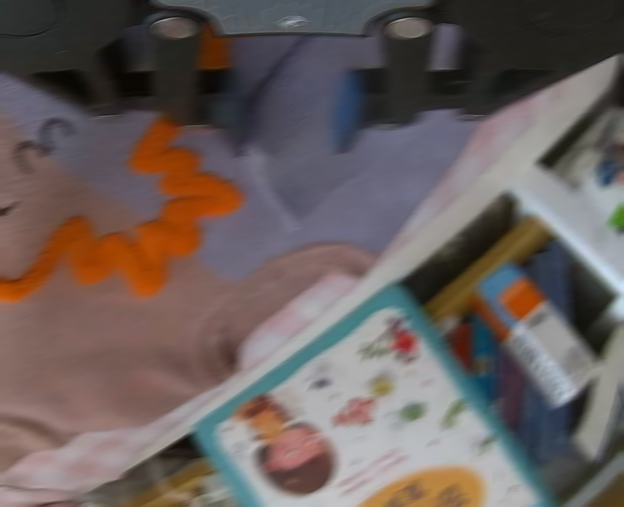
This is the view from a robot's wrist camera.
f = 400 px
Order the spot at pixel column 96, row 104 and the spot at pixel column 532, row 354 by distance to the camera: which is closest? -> Should be the spot at pixel column 96, row 104.
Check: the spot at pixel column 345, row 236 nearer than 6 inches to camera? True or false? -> false
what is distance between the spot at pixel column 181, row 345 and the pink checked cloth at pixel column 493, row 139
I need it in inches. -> They're about 10.7 inches apart.
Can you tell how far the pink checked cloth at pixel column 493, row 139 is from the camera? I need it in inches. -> Estimated at 11.0 inches.
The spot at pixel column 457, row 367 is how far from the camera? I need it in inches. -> That's 12.5 inches.
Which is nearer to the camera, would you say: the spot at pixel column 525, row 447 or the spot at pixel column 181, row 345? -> Pretty sure it's the spot at pixel column 181, row 345.
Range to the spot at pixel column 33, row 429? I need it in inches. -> Maybe 8.5 inches.
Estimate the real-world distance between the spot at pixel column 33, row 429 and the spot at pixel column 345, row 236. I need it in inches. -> My estimate is 10.3 inches.
